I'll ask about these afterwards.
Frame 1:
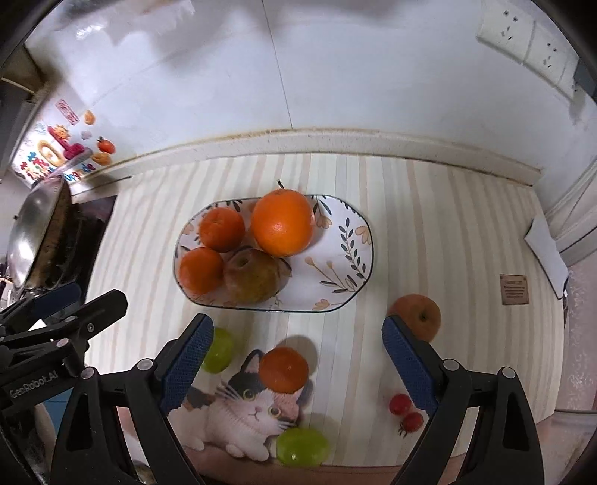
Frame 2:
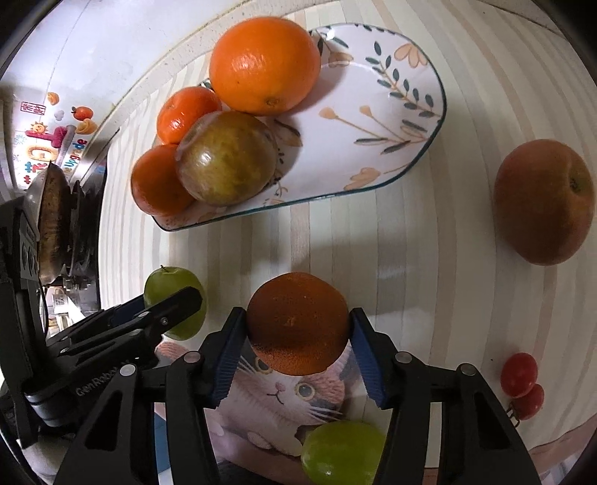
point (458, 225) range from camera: 0.11 metres
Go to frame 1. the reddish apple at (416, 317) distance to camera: 0.20 metres
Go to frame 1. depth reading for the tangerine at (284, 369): 0.21 metres
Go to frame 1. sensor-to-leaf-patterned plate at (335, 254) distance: 0.30 metres
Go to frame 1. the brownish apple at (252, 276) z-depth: 0.24 metres
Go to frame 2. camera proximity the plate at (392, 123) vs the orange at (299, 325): the orange
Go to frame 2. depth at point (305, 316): 0.10 metres
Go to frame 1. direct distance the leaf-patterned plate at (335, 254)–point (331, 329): 0.10 metres
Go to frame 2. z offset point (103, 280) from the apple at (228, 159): 0.21 metres
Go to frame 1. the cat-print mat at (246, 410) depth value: 0.24 metres
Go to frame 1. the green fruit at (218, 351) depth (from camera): 0.24 metres
